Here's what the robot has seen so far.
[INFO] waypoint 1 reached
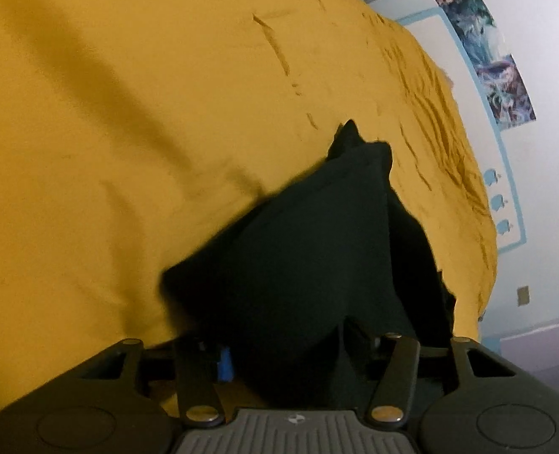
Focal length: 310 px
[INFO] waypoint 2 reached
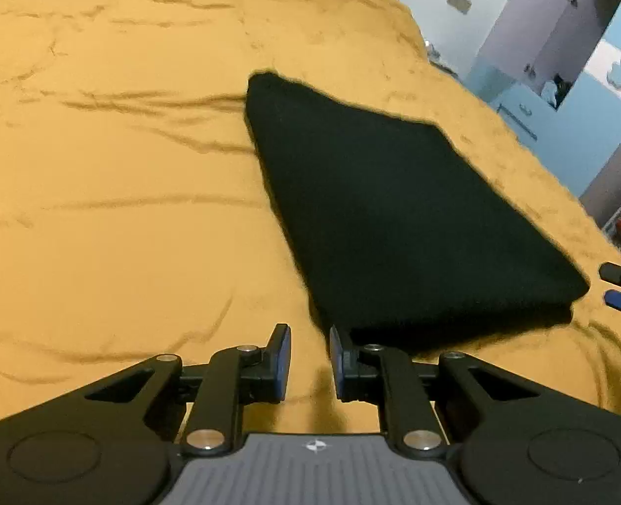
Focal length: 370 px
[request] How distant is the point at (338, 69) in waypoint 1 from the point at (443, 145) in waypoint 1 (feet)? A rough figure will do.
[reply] 4 ft.
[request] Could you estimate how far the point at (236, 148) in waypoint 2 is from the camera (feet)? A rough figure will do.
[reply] 1 ft.
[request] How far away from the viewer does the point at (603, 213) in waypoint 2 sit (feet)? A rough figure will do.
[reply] 5 ft.
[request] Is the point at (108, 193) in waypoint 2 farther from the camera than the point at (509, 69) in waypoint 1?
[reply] No.
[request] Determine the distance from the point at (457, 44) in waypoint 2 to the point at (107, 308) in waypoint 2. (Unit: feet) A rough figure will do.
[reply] 8 ft.
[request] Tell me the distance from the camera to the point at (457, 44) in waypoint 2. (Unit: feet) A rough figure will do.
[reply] 6 ft.
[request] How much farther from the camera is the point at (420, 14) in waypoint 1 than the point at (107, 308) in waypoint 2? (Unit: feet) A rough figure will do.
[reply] 4 ft.
